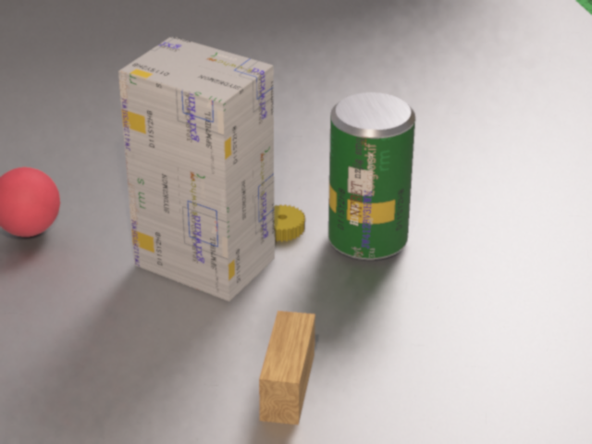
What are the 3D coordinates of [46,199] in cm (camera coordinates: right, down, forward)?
(-20.1, -1.8, 106.8)

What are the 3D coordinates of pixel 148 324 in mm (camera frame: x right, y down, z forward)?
(-111, 77, 1001)

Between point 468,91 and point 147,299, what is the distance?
439 mm

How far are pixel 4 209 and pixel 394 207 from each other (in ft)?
1.023

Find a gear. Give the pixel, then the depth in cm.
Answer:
(289, 222), 109.3 cm

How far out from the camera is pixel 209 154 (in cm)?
95.6

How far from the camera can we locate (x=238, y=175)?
3.197 ft

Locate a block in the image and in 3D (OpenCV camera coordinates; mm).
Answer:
[287, 367], at (-6, 99, 902)

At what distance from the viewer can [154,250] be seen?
1039 mm

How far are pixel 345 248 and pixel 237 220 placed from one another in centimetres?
11.2

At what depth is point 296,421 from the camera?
909mm

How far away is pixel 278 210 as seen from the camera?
1108 mm

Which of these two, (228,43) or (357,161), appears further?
(228,43)

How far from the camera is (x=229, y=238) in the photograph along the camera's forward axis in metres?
0.992

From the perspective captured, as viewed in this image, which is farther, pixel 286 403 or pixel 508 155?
pixel 508 155

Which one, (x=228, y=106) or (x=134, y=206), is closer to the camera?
(x=228, y=106)

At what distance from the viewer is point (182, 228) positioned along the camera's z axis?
3.313 feet

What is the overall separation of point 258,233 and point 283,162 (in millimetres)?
174

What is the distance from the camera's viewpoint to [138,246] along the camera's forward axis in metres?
1.048
